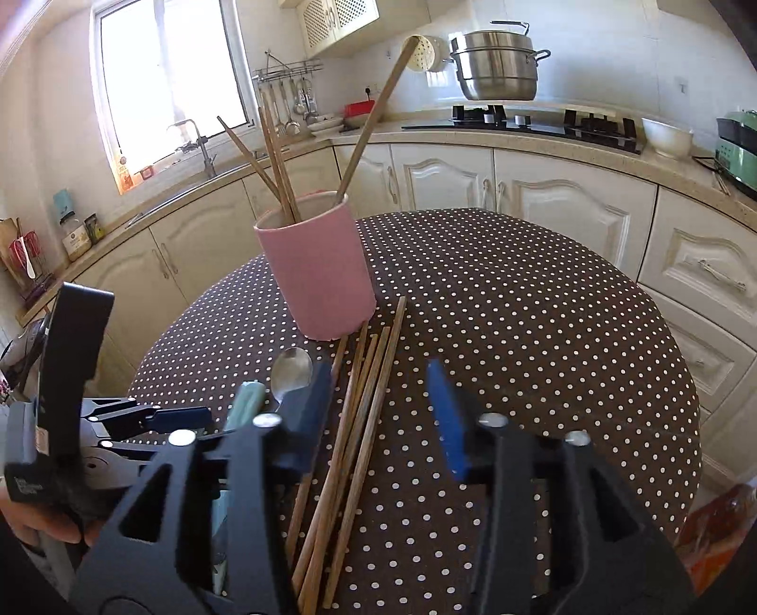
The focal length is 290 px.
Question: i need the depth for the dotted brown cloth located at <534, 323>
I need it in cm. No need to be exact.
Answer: 21 cm.

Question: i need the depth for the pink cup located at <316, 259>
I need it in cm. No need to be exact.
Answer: 21 cm.

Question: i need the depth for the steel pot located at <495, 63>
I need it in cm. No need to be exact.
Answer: 62 cm.

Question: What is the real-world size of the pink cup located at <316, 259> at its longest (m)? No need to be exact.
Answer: 0.13 m.

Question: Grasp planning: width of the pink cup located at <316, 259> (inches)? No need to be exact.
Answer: 3 in.

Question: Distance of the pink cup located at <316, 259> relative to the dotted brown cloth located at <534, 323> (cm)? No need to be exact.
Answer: 18 cm.

